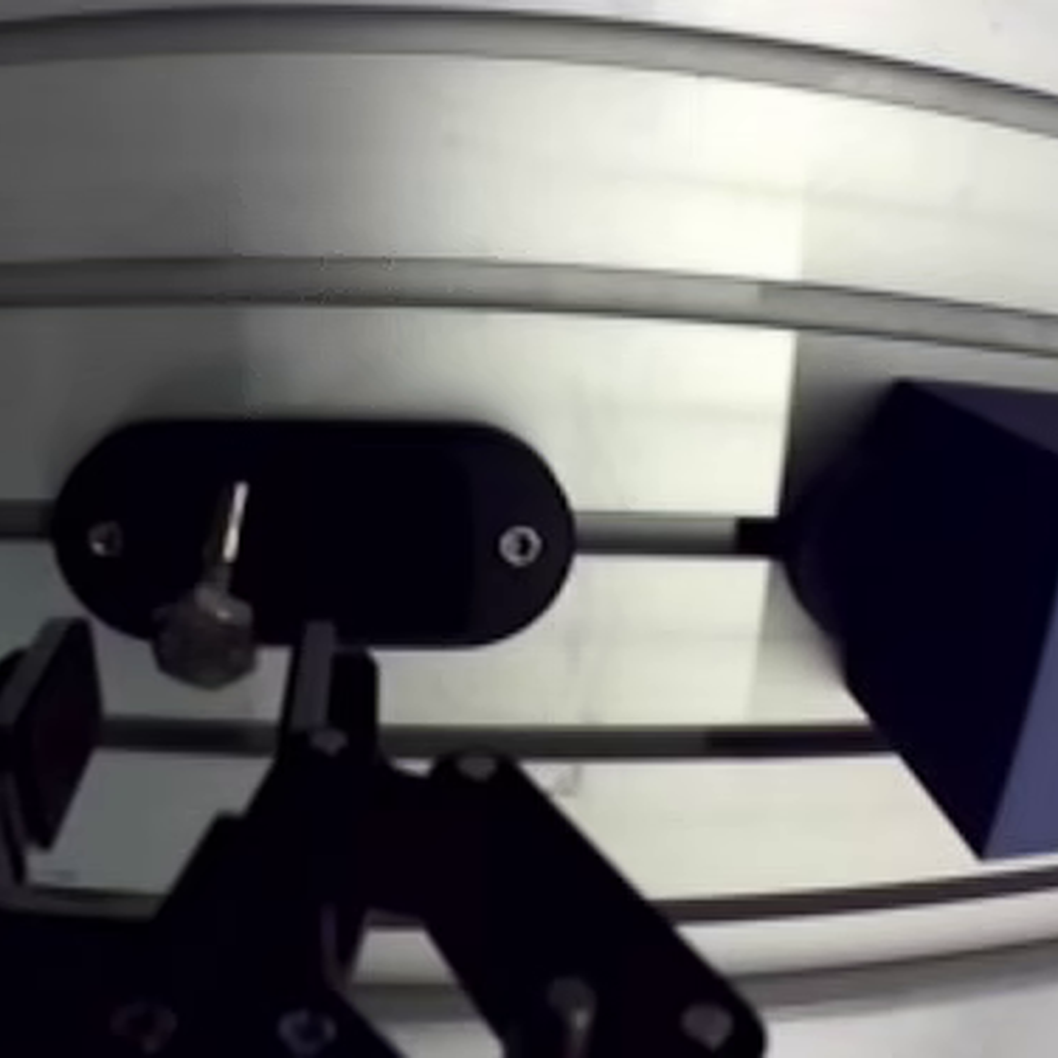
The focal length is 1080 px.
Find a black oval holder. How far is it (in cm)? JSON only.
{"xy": [381, 536], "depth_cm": 20.7}
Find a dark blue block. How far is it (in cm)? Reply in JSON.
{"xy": [1056, 606], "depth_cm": 15.3}
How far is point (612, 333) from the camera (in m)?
0.208
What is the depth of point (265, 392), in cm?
21.1
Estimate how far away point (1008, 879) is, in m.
0.259
